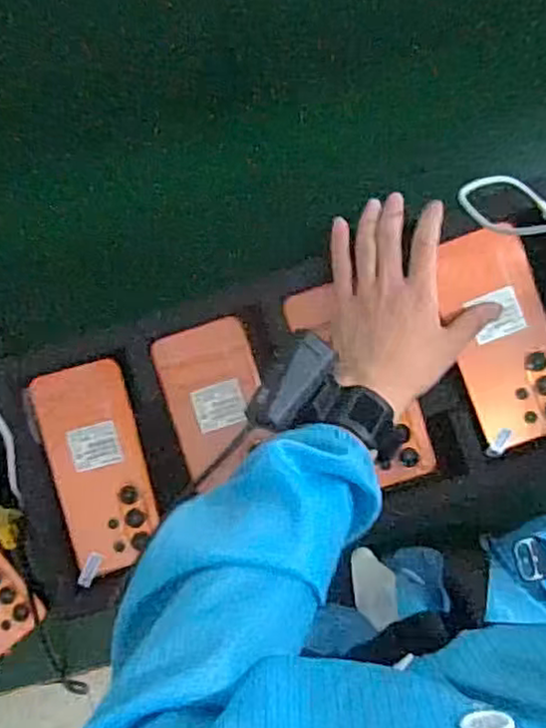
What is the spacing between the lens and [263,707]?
286 mm

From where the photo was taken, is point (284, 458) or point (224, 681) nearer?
point (224, 681)

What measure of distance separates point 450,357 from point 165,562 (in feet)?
0.845

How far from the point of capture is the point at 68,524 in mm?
563

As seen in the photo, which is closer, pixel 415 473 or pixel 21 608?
pixel 415 473

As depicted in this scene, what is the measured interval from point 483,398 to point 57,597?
0.398 metres

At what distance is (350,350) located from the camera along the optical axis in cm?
49.1

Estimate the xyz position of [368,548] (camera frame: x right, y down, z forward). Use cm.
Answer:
(7.5, 14.6, 53.5)

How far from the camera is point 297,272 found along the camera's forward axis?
0.544 m

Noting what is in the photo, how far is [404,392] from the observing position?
0.486m

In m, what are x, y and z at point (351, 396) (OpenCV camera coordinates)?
(0.052, 0.022, 0.456)

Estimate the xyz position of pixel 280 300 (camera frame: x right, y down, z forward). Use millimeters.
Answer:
(6, -51, 547)

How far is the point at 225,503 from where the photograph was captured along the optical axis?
0.388m

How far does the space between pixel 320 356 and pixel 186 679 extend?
21.8 centimetres

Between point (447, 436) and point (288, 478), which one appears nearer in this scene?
point (288, 478)

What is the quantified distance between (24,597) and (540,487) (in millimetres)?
449

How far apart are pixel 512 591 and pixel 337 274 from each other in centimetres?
25.4

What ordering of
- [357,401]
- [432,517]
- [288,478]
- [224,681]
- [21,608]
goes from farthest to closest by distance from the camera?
[21,608]
[432,517]
[357,401]
[288,478]
[224,681]

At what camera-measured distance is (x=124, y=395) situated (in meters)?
0.559

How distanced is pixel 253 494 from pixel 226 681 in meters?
0.109

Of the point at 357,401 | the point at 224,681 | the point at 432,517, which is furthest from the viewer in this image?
the point at 432,517

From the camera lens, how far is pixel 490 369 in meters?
0.536

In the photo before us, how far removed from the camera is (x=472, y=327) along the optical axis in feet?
1.662
